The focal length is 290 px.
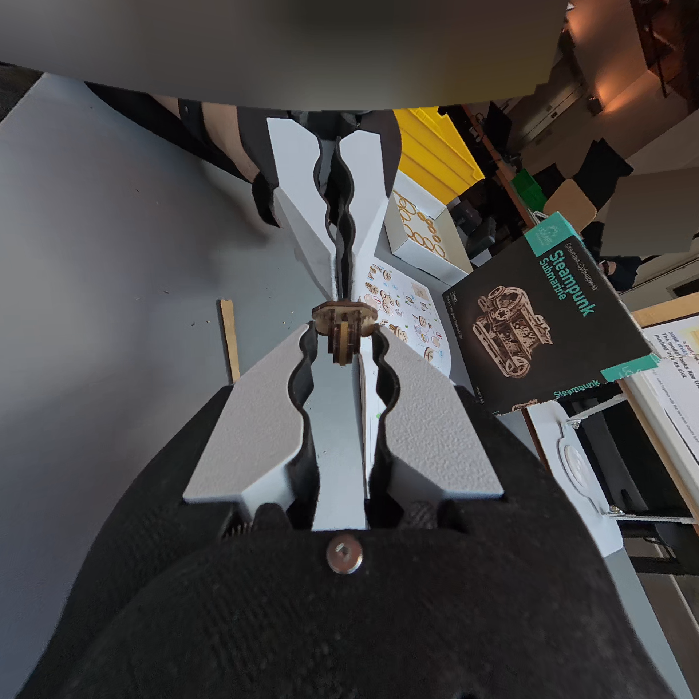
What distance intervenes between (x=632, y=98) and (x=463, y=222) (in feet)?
20.24

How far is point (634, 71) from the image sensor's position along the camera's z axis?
4175 mm

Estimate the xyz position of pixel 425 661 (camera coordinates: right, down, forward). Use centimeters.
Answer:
(1.0, 4.2, 3.9)

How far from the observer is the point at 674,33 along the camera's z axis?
150.27 inches

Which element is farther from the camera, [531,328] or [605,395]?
[605,395]

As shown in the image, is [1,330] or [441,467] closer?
[441,467]

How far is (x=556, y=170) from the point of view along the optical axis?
3.24 metres

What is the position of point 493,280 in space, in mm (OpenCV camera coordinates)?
(194, -93, 393)

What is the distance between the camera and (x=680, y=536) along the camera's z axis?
1.05 m

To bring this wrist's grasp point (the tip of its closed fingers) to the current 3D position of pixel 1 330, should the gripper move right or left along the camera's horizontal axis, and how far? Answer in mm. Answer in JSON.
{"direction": "left", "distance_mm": 165}

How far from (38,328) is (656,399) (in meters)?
0.56

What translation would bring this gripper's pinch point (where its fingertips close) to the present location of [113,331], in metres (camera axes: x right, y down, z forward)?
(-0.134, 0.003, 0.015)

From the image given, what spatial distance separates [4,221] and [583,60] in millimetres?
7052

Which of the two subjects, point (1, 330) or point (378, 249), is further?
point (378, 249)

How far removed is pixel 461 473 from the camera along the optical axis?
0.220 ft

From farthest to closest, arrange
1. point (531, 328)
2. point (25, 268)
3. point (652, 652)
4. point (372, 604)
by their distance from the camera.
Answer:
point (652, 652)
point (531, 328)
point (25, 268)
point (372, 604)

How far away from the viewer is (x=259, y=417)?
0.08 m

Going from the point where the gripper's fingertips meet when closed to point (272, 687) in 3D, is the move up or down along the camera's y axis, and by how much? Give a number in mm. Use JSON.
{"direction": "down", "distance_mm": 56}

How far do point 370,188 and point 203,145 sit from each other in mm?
205

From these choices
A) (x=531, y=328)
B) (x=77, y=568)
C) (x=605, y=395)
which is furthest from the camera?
(x=605, y=395)

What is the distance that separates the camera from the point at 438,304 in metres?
0.44

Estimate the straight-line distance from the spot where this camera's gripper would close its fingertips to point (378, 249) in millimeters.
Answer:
286

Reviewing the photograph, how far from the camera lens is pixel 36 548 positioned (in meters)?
0.12

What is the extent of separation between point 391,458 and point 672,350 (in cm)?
48.1

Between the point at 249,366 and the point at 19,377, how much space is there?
0.362 ft

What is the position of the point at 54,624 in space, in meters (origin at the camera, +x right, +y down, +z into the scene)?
(-0.113, 0.106, 0.113)

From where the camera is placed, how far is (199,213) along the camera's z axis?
24.4 cm
